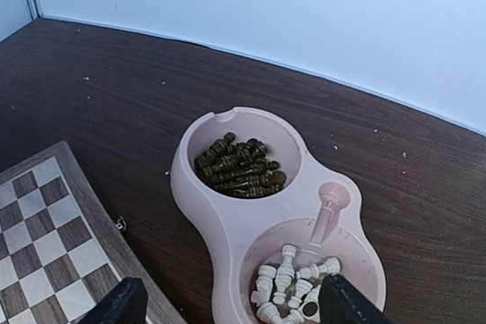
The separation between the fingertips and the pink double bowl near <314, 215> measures 0.19m.
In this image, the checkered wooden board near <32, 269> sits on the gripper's left.
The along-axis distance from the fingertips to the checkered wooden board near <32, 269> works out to 0.09m.
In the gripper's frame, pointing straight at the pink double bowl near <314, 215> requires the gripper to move down.
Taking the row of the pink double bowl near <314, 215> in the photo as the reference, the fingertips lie below it.
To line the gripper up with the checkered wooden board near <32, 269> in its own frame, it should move 0.19m left and 0.12m down.
